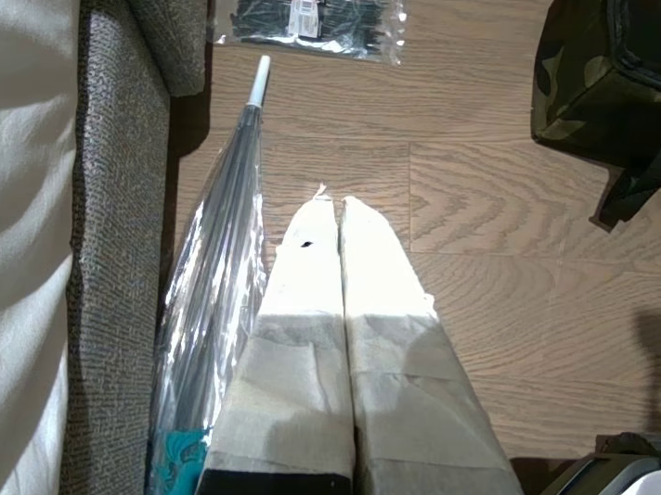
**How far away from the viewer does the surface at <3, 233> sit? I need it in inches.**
8.0

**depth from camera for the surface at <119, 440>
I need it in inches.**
12.9

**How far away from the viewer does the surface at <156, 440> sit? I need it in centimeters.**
43.7

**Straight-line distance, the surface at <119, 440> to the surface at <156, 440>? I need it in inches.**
4.6

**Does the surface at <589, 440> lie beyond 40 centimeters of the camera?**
yes

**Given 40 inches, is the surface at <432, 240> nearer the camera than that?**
yes

